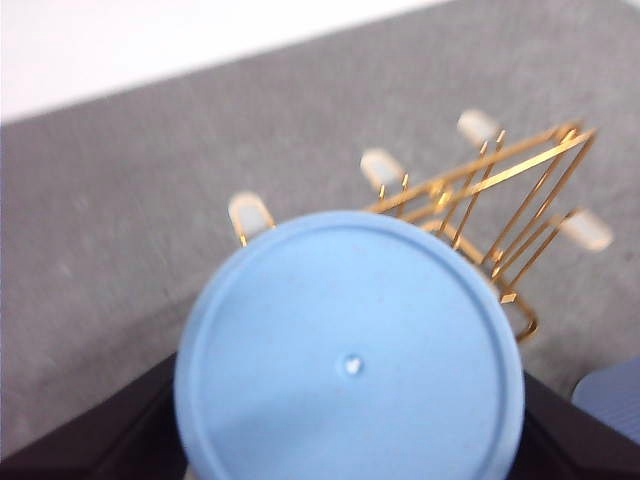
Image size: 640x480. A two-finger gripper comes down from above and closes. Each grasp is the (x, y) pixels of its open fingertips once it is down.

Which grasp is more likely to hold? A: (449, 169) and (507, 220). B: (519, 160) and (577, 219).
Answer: A

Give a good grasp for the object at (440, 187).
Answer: [[426, 179], [481, 236]]

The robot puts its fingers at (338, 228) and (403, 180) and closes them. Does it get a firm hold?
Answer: Yes

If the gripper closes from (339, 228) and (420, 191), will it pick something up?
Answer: Yes

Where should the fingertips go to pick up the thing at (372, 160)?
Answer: [[348, 218], [395, 188]]

